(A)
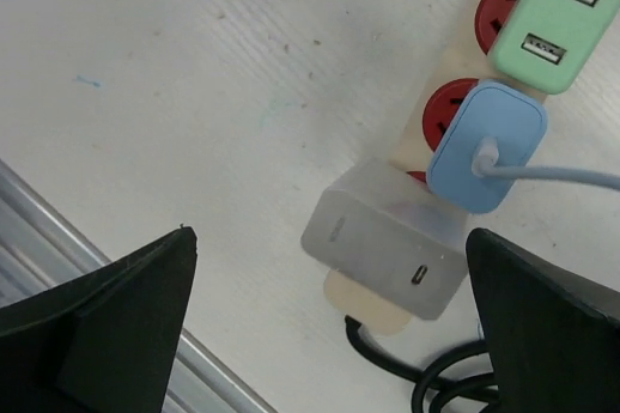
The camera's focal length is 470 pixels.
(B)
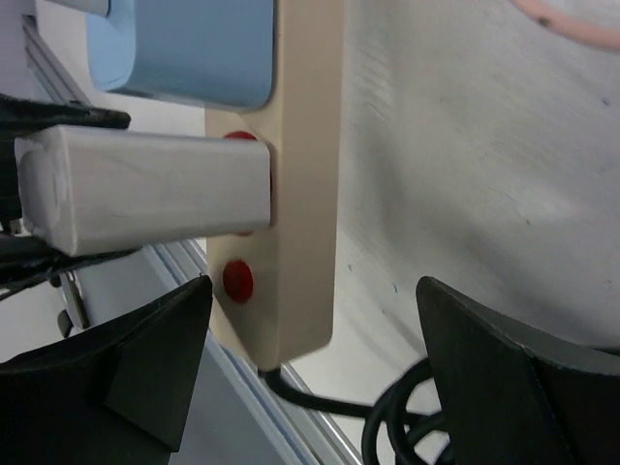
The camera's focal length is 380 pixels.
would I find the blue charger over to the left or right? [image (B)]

left

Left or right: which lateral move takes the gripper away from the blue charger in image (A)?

left

